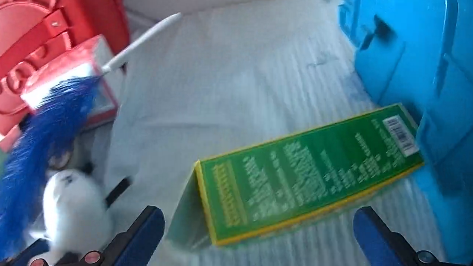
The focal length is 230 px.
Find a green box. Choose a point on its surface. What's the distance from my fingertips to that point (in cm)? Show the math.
Where the fingertips would meet: at (262, 203), depth: about 12.9 cm
Green box: at (264, 188), depth: about 12.2 cm
Forward = object depth - fingertip depth = 12.2 - 12.9 = -0.7 cm
Right of the fingertips: about 0.1 cm
Down from the fingertips: about -1.0 cm
Distance = sqrt(forward^2 + right^2 + down^2) = sqrt((-0.7)^2 + 0.1^2 + (-1.0)^2) = 1.2 cm
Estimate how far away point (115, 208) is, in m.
0.159
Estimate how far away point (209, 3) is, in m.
0.347
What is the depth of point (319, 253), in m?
0.134
